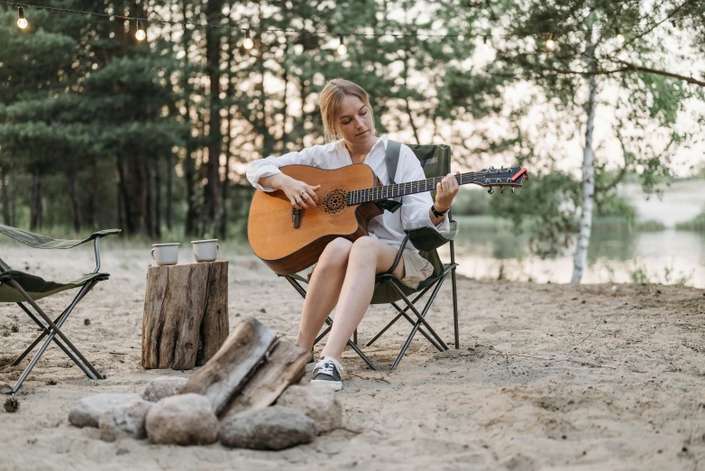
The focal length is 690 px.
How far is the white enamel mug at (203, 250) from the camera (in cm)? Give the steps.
Endpoints: (193, 250), (218, 250)
Real size ~ 11.5 cm
Apparent size = 218 - 193 = 25 px
Depth = focal length * real size / apparent size = 690 * 11.5 / 25 = 317.4 cm
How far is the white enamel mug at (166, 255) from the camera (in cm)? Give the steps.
Endpoints: (150, 253), (178, 253)
Real size ~ 12.4 cm
Apparent size = 178 - 150 = 28 px
Depth = focal length * real size / apparent size = 690 * 12.4 / 28 = 305.6 cm
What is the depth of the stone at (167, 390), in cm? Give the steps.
Endpoints: (142, 395), (187, 379)
Real size ~ 15.6 cm
Apparent size = sqrt((187 - 142)**2 + (395 - 379)**2) = 48 px
Depth = focal length * real size / apparent size = 690 * 15.6 / 48 = 224.2 cm
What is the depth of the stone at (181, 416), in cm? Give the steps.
Endpoints: (145, 419), (217, 419)
Real size ~ 20.0 cm
Apparent size = 217 - 145 = 72 px
Depth = focal length * real size / apparent size = 690 * 20.0 / 72 = 191.7 cm
